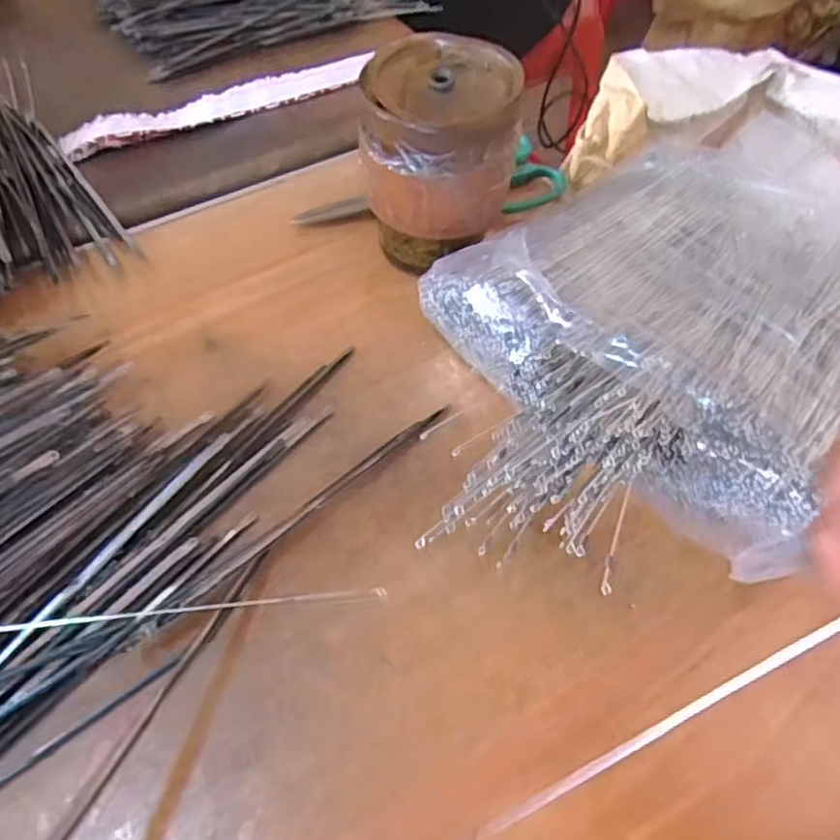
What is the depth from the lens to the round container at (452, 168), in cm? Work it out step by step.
Edge pixels: (421, 32), (421, 275)
Real size across the line of sight ≈ 14.1 cm
Apparent size = 275 - 32 = 243 px
Focal length ≈ 670 px
Depth = focal length * real size / apparent size = 670 * 14.1 / 243 = 38.9 cm
